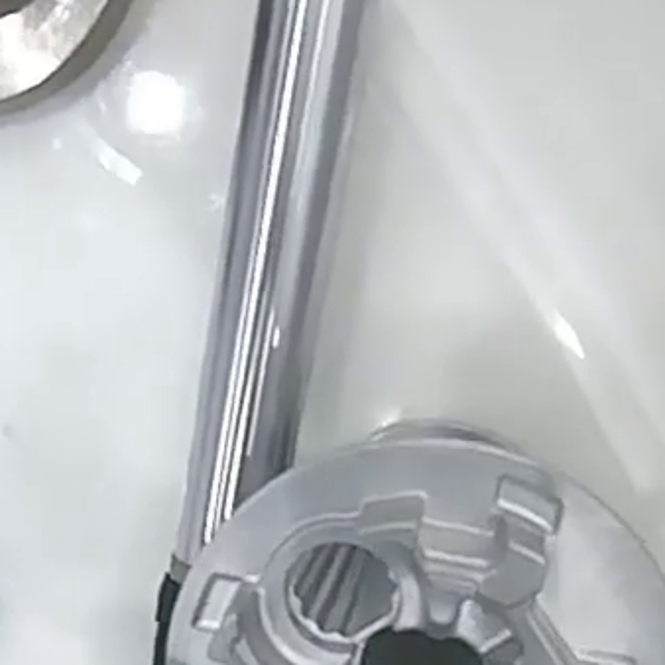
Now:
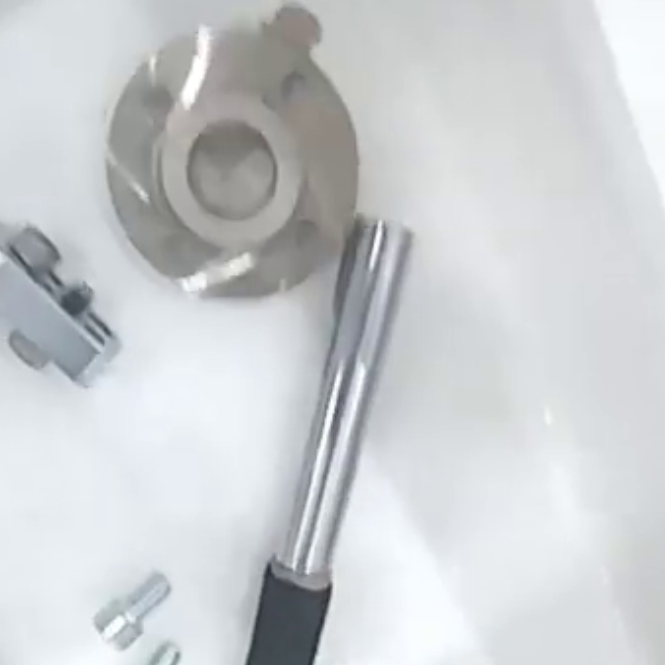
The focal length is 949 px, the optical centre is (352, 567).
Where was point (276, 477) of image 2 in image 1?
[115, 409]
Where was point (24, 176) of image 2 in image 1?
out of view
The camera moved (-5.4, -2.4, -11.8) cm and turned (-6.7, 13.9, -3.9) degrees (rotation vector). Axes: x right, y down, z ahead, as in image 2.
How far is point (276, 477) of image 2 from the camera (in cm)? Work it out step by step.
In image 1: (115, 409)
Lens distortion: small
With the camera's turn undone = (115, 409) rotated by (6.7, -13.9, 3.9) degrees = (-145, 243)
Shift in x = -145 - 276 = -421 px
Pixels from centre = -145 - 352 = -497 px
Depth = (focal length · move right - pixels from centre · move ahead) / shift = (949 · (-5.4) - (-497) · (-11.8)) / (-421) = (-5124.6 - 5864.6) / (-421) = -10989.2 / (-421) = 26.1 cm
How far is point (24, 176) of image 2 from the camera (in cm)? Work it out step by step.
In image 1: out of view, so can't triangulate
Depth ≈ 22.1 cm
